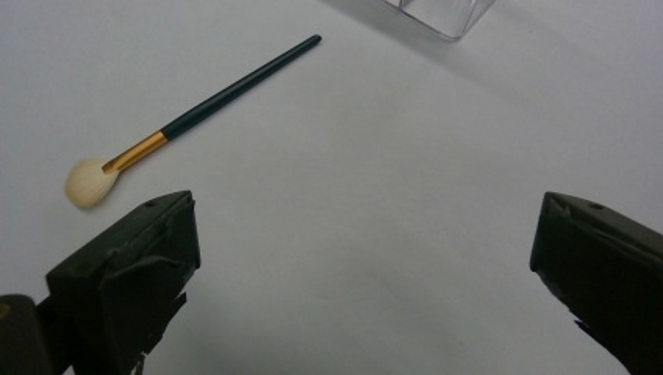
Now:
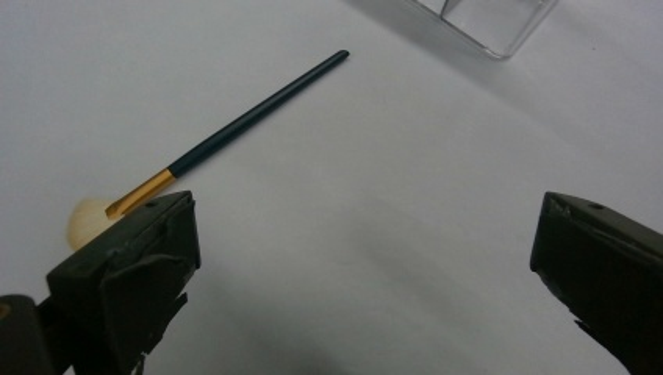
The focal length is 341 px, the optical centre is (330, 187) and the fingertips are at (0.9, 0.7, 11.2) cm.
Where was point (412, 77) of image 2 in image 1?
[376, 56]
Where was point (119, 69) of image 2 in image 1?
[120, 54]
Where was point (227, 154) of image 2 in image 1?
[215, 120]
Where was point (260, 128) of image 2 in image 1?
[244, 99]
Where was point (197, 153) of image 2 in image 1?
[188, 118]
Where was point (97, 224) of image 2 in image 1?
[95, 177]
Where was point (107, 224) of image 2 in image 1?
[103, 181]
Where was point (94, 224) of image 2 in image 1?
[92, 177]
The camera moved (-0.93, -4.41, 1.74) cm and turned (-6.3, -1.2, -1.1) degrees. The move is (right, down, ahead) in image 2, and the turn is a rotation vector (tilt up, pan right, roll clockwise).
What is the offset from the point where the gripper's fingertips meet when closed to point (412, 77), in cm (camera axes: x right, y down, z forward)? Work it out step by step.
Match in image 1: (376, 56)
Lens distortion: small
Corrected for the turn = (376, 56) rotated by (6.3, 1.2, 1.1) degrees = (389, 11)
Parallax in y = 11 − 77 = -66 px
Pixels from centre = 11 − 187 = -176 px
Depth = (focal length × move down − pixels from centre × move ahead) / parallax = (341 × (-4.41) − (-176) × 1.74) / (-66) = (-1503.81 − (-306.24)) / (-66) = -1197.57 / (-66) = 18.1 cm
Right of the camera = (x − centre x) × depth / focal length = (412 − 330) × 18.1 / 341 = 4.4 cm
Down from the camera = (y − centre y) × depth / focal length = (77 − 187) × 18.1 / 341 = -5.8 cm
Offset = (right, down, depth) − fingertips = (4.4, -5.8, 18.1) − (0.9, 0.7, 11.2) = (3.5, -6.5, 6.9) cm
Between the fingers? no
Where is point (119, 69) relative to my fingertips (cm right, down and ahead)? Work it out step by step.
Match in image 1: (120, 54)
Lens distortion: small
Corrected for the turn = (120, 54) rotated by (6.3, 1.2, 1.1) degrees = (122, 7)
Parallax in y = 7 − 69 = -62 px
Pixels from centre = 7 − 187 = -180 px
Depth = (focal length × move down − pixels from centre × move ahead) / parallax = (341 × (-4.41) − (-180) × 1.74) / (-62) = (-1503.81 − (-313.2)) / (-62) = -1190.61 / (-62) = 19.2 cm
Right of the camera = (x − centre x) × depth / focal length = (119 − 330) × 19.2 / 341 = -11.9 cm
Down from the camera = (y − centre y) × depth / focal length = (69 − 187) × 19.2 / 341 = -6.6 cm
Offset = (right, down, depth) − fingertips = (-11.9, -6.6, 19.2) − (0.9, 0.7, 11.2) = (-12.8, -7.3, 8.0) cm
Between the fingers? no
